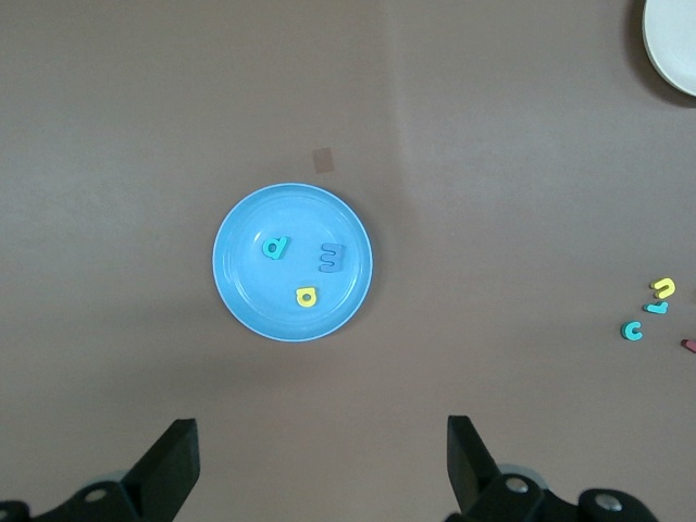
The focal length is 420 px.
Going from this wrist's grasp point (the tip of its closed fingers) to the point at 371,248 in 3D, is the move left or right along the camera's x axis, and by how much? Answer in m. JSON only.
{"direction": "right", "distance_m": 0.036}

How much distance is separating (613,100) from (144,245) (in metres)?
0.628

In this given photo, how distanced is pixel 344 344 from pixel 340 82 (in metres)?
0.335

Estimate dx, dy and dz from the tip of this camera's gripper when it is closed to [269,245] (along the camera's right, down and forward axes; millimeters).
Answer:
(-94, -88, 373)

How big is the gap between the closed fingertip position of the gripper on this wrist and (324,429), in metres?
0.437

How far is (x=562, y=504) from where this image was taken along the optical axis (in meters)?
0.105

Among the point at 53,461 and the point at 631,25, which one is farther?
the point at 53,461

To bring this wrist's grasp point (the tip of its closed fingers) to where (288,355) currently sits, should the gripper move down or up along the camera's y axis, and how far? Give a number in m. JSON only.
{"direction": "down", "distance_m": 0.056}

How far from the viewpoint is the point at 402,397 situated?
1.858 ft

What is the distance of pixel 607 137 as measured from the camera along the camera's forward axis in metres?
0.533

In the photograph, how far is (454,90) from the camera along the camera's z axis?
0.526 meters

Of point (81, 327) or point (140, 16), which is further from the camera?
point (81, 327)

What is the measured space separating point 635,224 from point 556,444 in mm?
313

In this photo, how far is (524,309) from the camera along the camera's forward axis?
0.555 m

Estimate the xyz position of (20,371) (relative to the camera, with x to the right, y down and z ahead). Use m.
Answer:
(-0.444, 0.142, 0.560)

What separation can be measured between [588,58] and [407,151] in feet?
0.836

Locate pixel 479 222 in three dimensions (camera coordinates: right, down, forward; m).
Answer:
(0.165, -0.056, 0.543)

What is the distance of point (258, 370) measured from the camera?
1.842ft

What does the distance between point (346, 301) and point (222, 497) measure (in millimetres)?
327

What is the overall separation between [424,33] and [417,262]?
286 mm

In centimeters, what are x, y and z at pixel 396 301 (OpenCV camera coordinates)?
(5.9, 4.7, 55.3)

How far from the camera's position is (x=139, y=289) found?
55.0 cm

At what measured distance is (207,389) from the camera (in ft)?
1.851

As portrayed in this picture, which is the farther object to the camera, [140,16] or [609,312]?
[609,312]

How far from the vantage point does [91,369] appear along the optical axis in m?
0.561
